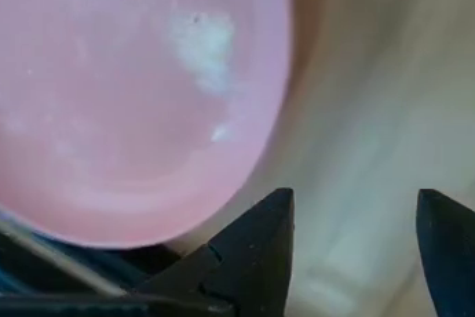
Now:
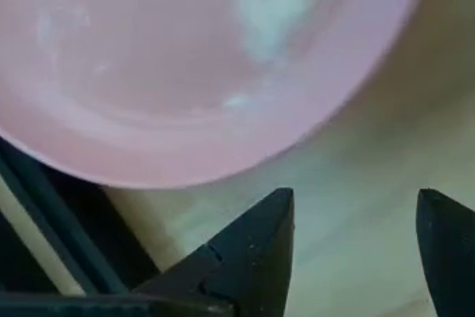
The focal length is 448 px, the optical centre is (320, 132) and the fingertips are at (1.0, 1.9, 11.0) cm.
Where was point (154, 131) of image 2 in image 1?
[169, 186]
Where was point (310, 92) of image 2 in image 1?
[261, 101]
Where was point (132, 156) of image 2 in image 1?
[160, 213]
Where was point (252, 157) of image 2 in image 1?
[242, 174]
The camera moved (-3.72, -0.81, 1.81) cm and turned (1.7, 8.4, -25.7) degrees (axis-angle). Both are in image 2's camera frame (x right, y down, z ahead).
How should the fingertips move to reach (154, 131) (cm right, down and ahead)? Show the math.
In image 1: (169, 186)
Lens distortion: small
With the camera's turn undone = (169, 186) rotated by (-1.7, -8.4, 25.7) degrees = (81, 112)
Parallax in x = 81 - 154 = -73 px
Pixels from centre = 81 - 320 = -239 px
Depth = (focal length · move right - pixels from centre · move ahead) / parallax = (448 · (-3.72) - (-239) · 1.81) / (-73) = (-1666.56 - (-432.59)) / (-73) = -1233.97 / (-73) = 16.9 cm
Right of the camera = (x - centre x) · depth / focal length = (154 - 320) · 16.9 / 448 = -6.3 cm
Down from the camera = (y - centre y) · depth / focal length = (131 - 132) · 16.9 / 448 = 0.0 cm
Offset = (right, down, depth) - fingertips = (-6.3, 0.0, 16.9) - (1.0, 1.9, 11.0) = (-7.3, -1.9, 5.9) cm
Between the fingers? no
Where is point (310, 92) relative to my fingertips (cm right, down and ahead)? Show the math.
In image 1: (261, 101)
Lens distortion: small
With the camera's turn undone = (261, 101) rotated by (-1.7, -8.4, 25.7) degrees = (212, 75)
Parallax in x = 212 - 310 = -98 px
Pixels from centre = 212 - 320 = -108 px
Depth = (focal length · move right - pixels from centre · move ahead) / parallax = (448 · (-3.72) - (-108) · 1.81) / (-98) = (-1666.56 - (-195.48)) / (-98) = -1471.08 / (-98) = 15.0 cm
Right of the camera = (x - centre x) · depth / focal length = (310 - 320) · 15.0 / 448 = -0.3 cm
Down from the camera = (y - centre y) · depth / focal length = (92 - 132) · 15.0 / 448 = -1.3 cm
Offset = (right, down, depth) - fingertips = (-0.3, -1.3, 15.0) - (1.0, 1.9, 11.0) = (-1.3, -3.2, 4.0) cm
Between the fingers? no
